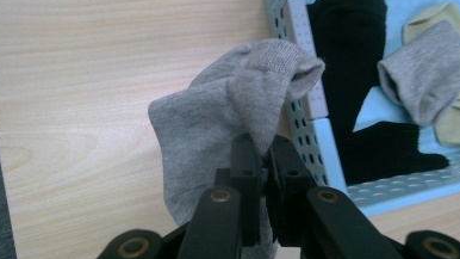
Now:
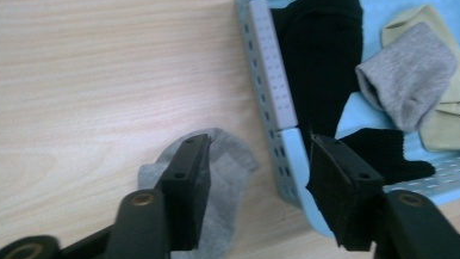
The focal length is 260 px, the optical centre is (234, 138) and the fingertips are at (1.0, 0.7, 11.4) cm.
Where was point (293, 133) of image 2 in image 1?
[324, 122]
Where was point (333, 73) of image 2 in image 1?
[355, 67]
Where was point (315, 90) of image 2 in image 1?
[338, 83]
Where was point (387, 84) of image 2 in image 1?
[406, 80]
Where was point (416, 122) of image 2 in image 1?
[433, 117]
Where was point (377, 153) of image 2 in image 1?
[393, 145]
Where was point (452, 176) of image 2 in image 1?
out of view
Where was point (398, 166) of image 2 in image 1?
[413, 158]
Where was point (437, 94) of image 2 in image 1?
[455, 91]
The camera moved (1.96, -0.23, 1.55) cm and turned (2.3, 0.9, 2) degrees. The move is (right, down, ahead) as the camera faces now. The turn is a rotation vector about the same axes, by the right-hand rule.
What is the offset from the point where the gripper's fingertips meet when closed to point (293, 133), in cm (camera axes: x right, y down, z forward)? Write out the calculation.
Same point in image 1: (324, 122)
Lens distortion: small
With the camera's turn undone = (324, 122) rotated by (-2.3, -0.9, -2) degrees = (319, 129)
Disparity in x = 319 − 293 = 26 px
Pixels from centre = 319 − 234 = 85 px
Depth = (focal length × move right − pixels from centre × move ahead) ÷ disparity = (260 × 1.96 − 85 × 1.55) ÷ 26 = (509.6 − 131.75) ÷ 26 = 377.85 ÷ 26 = 14.5 cm
Right of the camera = (x − centre x) × depth ÷ focal length = (293 − 234) × 14.5 ÷ 260 = 3.3 cm
Down from the camera = (y − centre y) × depth ÷ focal length = (133 − 138) × 14.5 ÷ 260 = -0.3 cm
Offset = (right, down, depth) − fingertips = (3.3, -0.3, 14.5) − (1.0, 0.7, 11.4) = (2.3, -1.0, 3.1) cm
Between the fingers? no
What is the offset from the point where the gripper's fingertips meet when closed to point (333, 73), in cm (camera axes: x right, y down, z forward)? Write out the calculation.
Same point in image 1: (355, 67)
Lens distortion: small
With the camera's turn undone = (355, 67) rotated by (-2.3, -0.9, -2) degrees = (347, 75)
Disparity in x = 347 − 333 = 14 px
Pixels from centre = 347 − 234 = 113 px
Depth = (focal length × move right − pixels from centre × move ahead) ÷ disparity = (260 × 1.96 − 113 × 1.55) ÷ 14 = (509.6 − 175.15) ÷ 14 = 334.45 ÷ 14 = 23.9 cm
Right of the camera = (x − centre x) × depth ÷ focal length = (333 − 234) × 23.9 ÷ 260 = 9.1 cm
Down from the camera = (y − centre y) × depth ÷ focal length = (73 − 138) × 23.9 ÷ 260 = -6.0 cm
Offset = (right, down, depth) − fingertips = (9.1, -6.0, 23.9) − (1.0, 0.7, 11.4) = (8.1, -6.7, 12.5) cm
Between the fingers? no
